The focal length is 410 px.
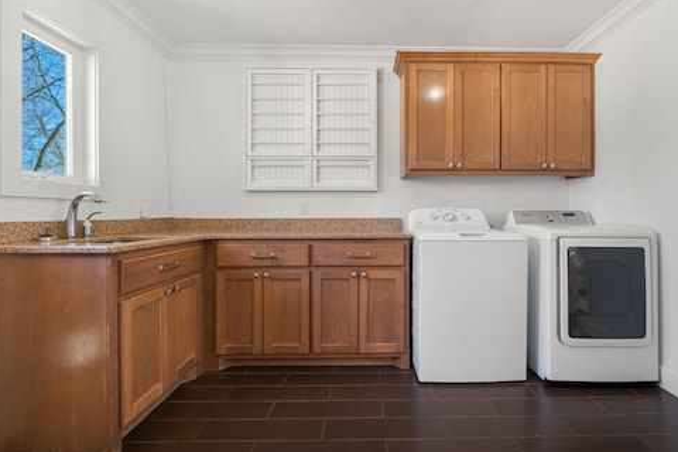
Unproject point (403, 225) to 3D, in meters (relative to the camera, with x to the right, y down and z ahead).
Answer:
(0.55, -0.01, 3.35)

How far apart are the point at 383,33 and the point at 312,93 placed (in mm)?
737

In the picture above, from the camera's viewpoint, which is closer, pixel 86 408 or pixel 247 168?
pixel 86 408

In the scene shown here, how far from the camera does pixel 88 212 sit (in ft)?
8.14

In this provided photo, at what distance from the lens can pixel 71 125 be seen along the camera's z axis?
2.48 metres

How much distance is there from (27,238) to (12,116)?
555mm

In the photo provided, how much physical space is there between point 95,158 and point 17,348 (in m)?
1.20

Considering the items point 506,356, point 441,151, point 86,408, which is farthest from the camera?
point 441,151

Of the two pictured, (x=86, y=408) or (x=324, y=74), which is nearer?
(x=86, y=408)

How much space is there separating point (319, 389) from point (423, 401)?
62 cm

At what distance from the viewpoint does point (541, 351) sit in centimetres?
246

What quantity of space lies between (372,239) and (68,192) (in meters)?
1.73

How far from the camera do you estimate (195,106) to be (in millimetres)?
3414

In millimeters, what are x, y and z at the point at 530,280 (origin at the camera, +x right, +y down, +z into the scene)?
(1275, 357, 2599)

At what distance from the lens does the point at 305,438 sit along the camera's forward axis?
1.94m

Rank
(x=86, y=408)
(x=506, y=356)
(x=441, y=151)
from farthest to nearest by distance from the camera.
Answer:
(x=441, y=151) → (x=506, y=356) → (x=86, y=408)

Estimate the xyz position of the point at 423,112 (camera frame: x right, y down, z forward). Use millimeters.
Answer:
(633, -847, 2930)

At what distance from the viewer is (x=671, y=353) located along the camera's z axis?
2199mm

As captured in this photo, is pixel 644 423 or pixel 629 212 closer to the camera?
pixel 644 423

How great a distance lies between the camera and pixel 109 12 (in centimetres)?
264

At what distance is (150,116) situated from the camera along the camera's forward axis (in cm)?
316

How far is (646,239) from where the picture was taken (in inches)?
88.1

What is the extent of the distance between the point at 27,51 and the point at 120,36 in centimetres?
70
